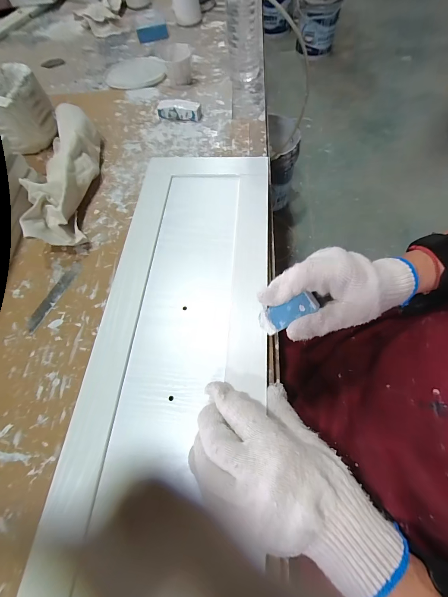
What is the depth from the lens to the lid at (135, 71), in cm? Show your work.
Opposite edges: (106, 77), (165, 69)
Real span parallel to the image plane ≈ 12.2 cm
Span in the image = √((165 − 106)² + (77 − 69)²) = 60 px
Focal length ≈ 280 px
Distance from the camera = focal length × real span / span in the image = 280 × 12.2 / 60 = 56.9 cm
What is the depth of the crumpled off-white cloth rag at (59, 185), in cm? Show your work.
Opposite edges: (72, 104), (47, 243)
Real span parallel to the image plane ≈ 20.1 cm
Span in the image = √((72 − 47)² + (243 − 104)²) = 141 px
Distance from the camera = focal length × real span / span in the image = 280 × 20.1 / 141 = 39.9 cm
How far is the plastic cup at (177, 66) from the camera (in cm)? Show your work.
Opposite edges: (176, 42), (176, 86)
Real span parallel to the image plane ≈ 8.1 cm
Span in the image = 86 − 42 = 44 px
Distance from the camera = focal length × real span / span in the image = 280 × 8.1 / 44 = 51.5 cm
